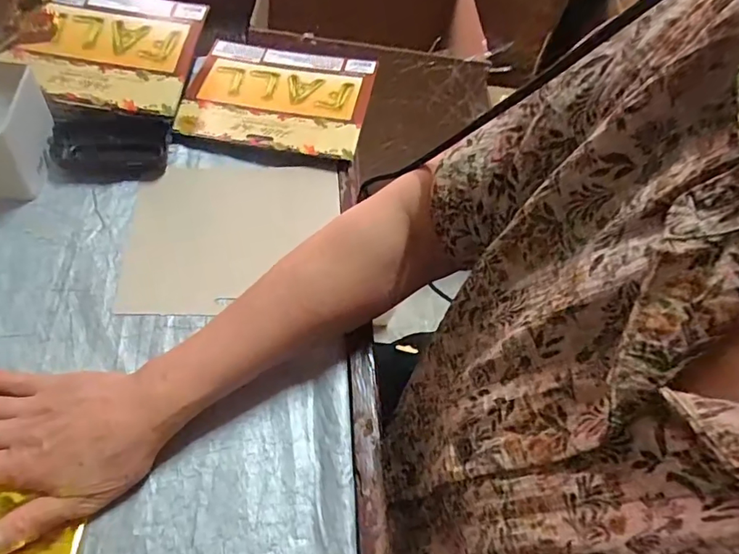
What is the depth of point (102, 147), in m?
0.464
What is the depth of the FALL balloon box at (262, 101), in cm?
53.2
